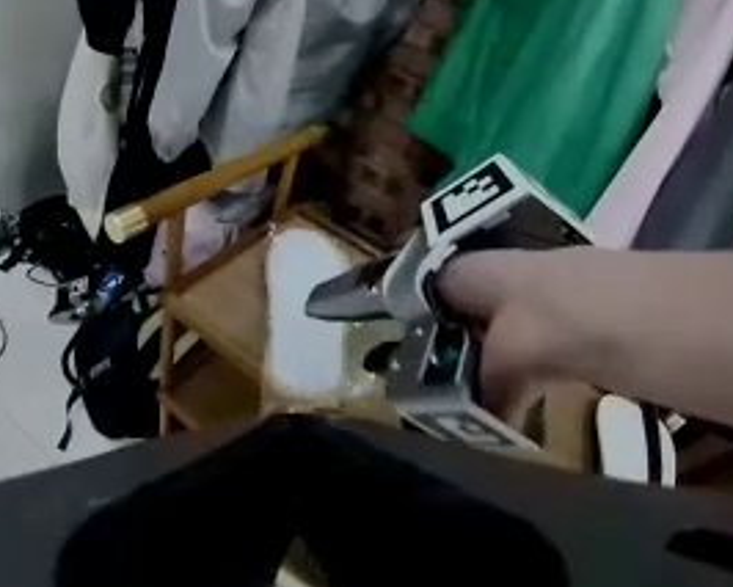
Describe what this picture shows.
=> A hand reaches in from the right holding a gripper-like device with black-and-white square markers over a wooden rack with a white, sole-shaped item on it, while clothes hang behind and a black bag sits on the floor at left.
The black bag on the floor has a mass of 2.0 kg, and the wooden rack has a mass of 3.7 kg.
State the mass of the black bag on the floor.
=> The black bag has a mass of 2.0 kg.
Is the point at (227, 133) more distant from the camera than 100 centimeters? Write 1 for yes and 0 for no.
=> 0
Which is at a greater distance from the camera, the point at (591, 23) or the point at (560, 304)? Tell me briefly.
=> The point at (591, 23) is the more distant one.
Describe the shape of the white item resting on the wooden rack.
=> It is a long oval with rounded ends.
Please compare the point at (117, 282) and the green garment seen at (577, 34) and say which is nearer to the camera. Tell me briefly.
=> The nearer one is the green garment seen at (577, 34).
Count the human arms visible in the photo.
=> There is one human arm visible.
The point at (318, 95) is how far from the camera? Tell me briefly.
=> Close to 71.5 centimeters.
